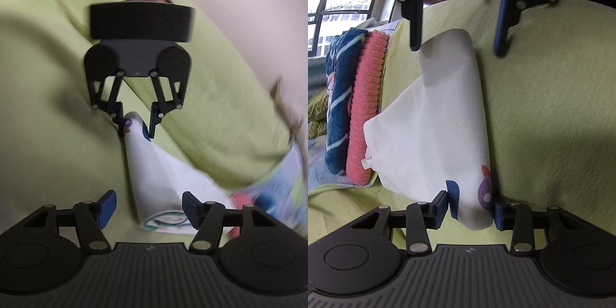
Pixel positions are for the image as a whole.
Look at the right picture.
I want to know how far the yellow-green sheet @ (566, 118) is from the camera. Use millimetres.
About 96 mm.

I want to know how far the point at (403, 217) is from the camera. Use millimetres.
About 93 mm.

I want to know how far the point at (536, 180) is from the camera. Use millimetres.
About 118 mm.

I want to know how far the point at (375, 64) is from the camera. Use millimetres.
About 381 mm.

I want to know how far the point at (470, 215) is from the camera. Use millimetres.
About 138 mm.

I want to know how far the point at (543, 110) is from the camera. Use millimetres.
About 108 mm.

